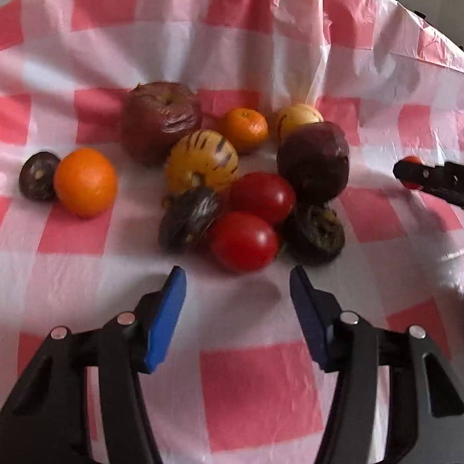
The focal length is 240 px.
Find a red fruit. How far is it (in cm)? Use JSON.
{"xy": [262, 194], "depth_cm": 13.7}
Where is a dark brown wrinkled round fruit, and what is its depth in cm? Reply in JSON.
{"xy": [34, 180], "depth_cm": 13.1}
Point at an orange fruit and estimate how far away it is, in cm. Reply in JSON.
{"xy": [86, 180], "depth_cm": 12.3}
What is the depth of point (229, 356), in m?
0.105
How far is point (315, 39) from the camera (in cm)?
14.8
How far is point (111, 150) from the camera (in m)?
0.188
